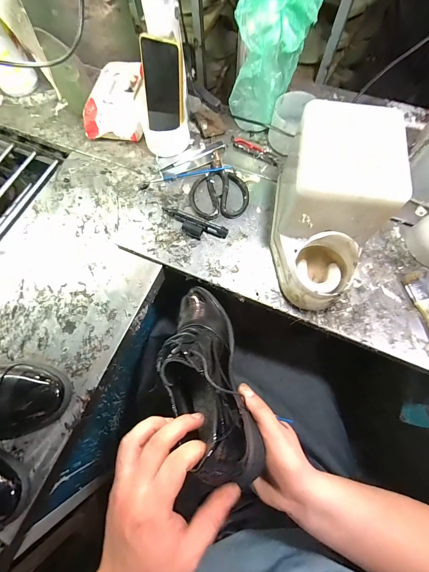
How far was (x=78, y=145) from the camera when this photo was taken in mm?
552

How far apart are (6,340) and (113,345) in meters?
0.174

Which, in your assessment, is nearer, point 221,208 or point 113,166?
point 221,208

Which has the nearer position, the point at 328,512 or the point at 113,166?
the point at 328,512

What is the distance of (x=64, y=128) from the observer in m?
0.572

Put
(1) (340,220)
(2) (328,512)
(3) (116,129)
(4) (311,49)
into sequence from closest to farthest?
(2) (328,512)
(1) (340,220)
(3) (116,129)
(4) (311,49)

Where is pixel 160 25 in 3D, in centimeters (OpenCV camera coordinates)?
(-8.0, -39.2, 39.1)

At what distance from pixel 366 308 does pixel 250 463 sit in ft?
0.983

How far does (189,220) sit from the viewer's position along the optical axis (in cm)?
45.7

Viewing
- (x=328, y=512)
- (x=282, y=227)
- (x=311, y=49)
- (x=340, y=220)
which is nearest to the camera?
(x=328, y=512)

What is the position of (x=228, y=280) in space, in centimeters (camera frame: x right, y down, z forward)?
(2.4, -0.9, 43.7)

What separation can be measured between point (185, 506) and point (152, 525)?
0.044 m

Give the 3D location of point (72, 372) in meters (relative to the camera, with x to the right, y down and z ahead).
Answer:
(-0.217, 0.133, 0.398)

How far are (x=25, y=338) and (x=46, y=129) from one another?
46.0cm

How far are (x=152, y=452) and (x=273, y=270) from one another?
315 mm

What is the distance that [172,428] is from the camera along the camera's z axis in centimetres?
24.8

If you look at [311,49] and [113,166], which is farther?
[311,49]

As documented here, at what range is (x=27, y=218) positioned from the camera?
0.496m

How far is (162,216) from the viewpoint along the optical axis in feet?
1.564

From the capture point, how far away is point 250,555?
0.313 metres

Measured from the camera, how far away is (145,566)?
7.81 inches

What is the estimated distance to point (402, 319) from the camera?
0.414m

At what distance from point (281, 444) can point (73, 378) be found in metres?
0.309
